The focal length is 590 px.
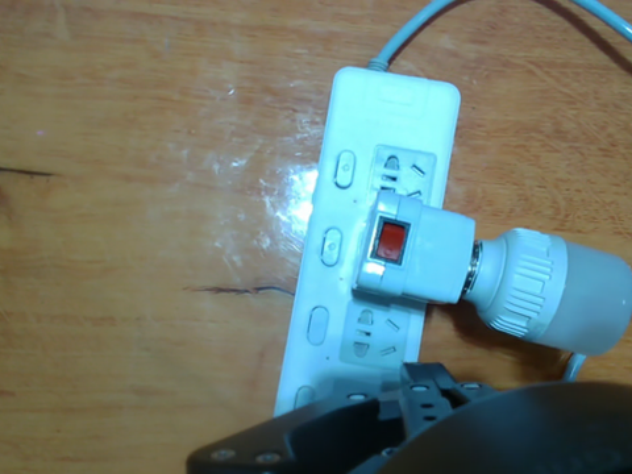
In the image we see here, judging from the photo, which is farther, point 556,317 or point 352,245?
point 352,245

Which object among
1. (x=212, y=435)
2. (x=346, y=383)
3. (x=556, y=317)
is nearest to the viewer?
(x=556, y=317)

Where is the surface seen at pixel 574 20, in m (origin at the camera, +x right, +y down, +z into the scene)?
(0.154, -0.129, 0.355)

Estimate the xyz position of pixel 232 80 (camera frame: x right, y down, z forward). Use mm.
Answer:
(-50, -93, 355)

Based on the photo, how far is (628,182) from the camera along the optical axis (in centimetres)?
34.7

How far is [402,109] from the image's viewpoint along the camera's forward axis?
0.318m

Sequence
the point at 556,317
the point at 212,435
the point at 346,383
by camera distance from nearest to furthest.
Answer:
the point at 556,317
the point at 346,383
the point at 212,435

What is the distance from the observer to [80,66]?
0.357m

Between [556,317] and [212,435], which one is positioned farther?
[212,435]

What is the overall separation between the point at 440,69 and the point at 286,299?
0.164m

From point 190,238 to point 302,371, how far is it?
10.3 centimetres

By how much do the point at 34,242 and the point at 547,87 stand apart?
0.313 metres

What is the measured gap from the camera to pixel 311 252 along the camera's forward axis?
1.033 feet

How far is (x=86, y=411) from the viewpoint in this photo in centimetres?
34.1

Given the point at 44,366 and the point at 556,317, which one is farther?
the point at 44,366

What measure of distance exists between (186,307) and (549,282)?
199 millimetres

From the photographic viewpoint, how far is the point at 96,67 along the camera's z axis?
0.357 metres

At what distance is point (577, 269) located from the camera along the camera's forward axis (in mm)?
250

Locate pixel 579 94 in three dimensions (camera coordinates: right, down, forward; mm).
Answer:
(156, -84, 352)

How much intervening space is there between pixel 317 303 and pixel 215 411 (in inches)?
3.59

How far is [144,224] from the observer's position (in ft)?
1.144

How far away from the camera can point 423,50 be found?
35.5 cm

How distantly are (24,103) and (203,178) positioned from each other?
11.5 cm
